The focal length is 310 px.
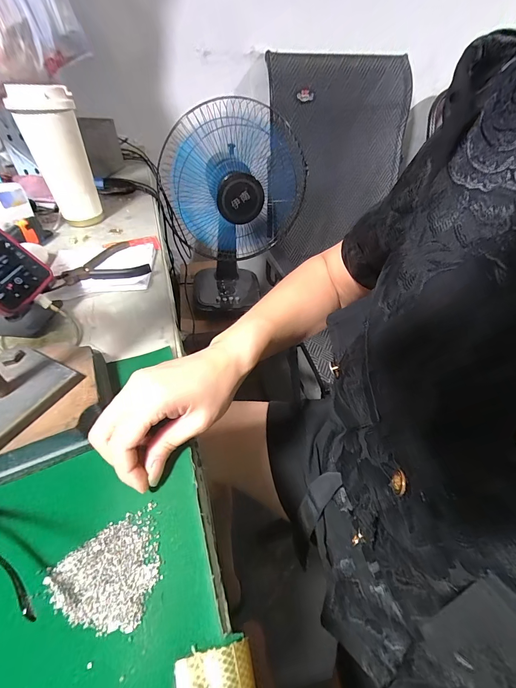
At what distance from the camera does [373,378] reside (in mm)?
208

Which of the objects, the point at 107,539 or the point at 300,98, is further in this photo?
the point at 300,98

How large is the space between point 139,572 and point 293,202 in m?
0.724

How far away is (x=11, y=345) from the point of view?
1.117ft

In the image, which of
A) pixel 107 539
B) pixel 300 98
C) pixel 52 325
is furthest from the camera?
pixel 300 98

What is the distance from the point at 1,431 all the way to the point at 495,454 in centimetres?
31.1

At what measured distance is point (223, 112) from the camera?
0.626 meters

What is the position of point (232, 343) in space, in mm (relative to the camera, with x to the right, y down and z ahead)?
(-24, -1, 283)

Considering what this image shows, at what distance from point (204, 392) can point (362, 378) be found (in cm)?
11.8

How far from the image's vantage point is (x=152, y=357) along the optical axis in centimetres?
33.9

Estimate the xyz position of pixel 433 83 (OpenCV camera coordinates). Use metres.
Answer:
(0.641, -0.953, 1.120)

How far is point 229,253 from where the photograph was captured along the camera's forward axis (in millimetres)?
749

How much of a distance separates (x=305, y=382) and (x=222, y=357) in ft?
3.484

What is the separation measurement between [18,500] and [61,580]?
7.3 cm

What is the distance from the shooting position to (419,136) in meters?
1.196

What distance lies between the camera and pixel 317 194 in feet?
3.492

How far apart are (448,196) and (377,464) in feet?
0.565

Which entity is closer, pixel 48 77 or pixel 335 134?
pixel 48 77

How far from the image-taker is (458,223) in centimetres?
18.6

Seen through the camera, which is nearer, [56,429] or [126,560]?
[126,560]

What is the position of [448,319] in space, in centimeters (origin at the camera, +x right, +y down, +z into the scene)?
(11.1, -1.4, 17.8)

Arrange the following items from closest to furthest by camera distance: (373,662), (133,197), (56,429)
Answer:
(56,429) < (373,662) < (133,197)

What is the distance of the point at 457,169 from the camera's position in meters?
0.183
